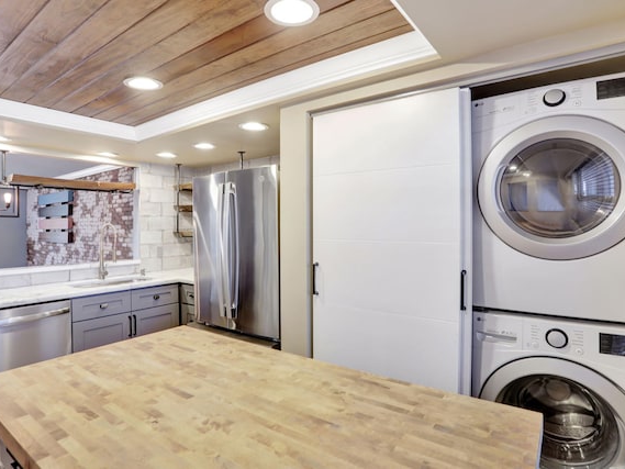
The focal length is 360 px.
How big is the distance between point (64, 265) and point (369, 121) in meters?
3.22

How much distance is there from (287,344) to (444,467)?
1.55 meters

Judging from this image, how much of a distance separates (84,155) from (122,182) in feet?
1.58

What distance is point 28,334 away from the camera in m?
2.56

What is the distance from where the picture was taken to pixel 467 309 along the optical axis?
5.30ft

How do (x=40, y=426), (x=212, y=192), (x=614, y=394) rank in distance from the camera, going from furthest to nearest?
(x=212, y=192) > (x=614, y=394) > (x=40, y=426)

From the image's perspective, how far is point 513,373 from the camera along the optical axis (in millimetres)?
1549

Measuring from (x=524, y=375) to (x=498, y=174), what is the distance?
88 cm

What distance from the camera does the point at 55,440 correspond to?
2.72ft

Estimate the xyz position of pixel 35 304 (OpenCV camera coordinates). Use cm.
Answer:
(-198, 50, 261)

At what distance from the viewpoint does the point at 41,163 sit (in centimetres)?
451

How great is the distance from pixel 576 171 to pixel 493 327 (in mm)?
752

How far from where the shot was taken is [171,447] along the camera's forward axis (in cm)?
80

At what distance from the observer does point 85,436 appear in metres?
0.85

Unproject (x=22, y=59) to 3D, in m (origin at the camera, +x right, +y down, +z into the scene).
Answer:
(-1.41, -0.85, 1.78)

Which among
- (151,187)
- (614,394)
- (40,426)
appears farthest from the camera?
(151,187)

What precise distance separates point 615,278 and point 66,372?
2018mm

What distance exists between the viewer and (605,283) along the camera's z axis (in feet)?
4.52

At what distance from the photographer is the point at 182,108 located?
2601mm

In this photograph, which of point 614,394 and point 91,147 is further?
point 91,147

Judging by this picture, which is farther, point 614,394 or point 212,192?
point 212,192

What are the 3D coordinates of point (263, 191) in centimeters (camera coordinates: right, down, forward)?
(-34, -30, 251)

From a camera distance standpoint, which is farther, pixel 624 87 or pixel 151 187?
pixel 151 187
